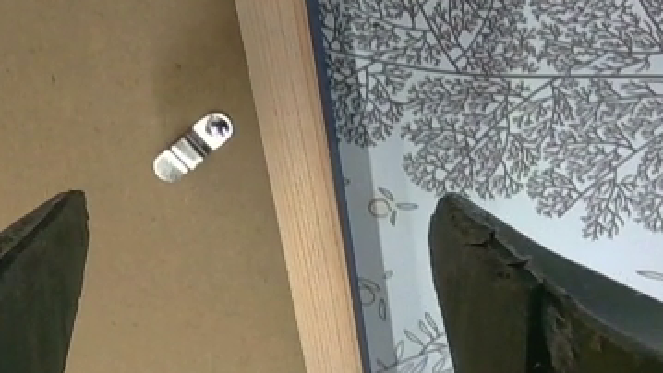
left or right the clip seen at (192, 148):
Left.
